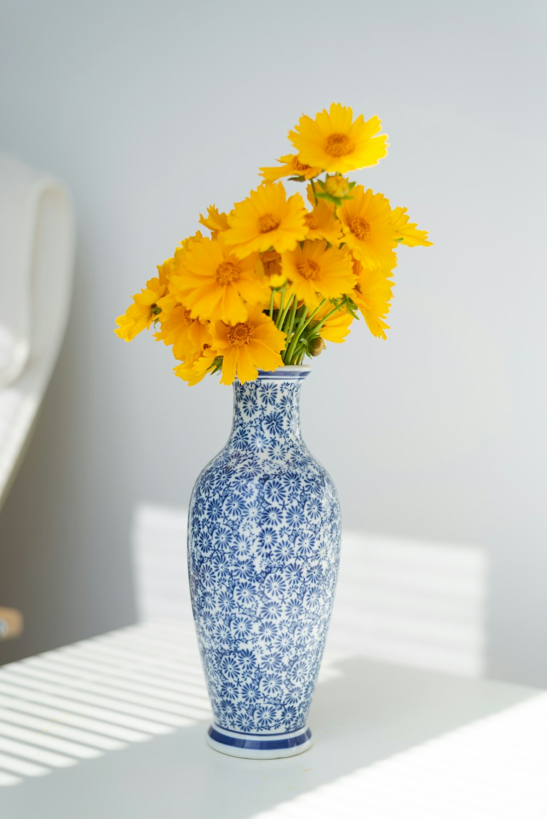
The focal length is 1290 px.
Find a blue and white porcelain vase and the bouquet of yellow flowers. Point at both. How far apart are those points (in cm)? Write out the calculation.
Blue and white porcelain vase: at (263, 572), depth ≈ 81.4 cm
Bouquet of yellow flowers: at (281, 261), depth ≈ 77.9 cm
Gap in the image plane ≈ 19.4 cm
Depth gap = 81.4 − 77.9 = 3.5 cm
Distance = √(gap in the image plane² + depth gap²) = √(19.4² + 3.5²) = 19.7 cm
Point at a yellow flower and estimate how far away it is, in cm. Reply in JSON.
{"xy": [339, 140], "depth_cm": 78.0}
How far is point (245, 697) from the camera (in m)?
0.839
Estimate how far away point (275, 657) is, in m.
0.828
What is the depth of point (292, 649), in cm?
83.1
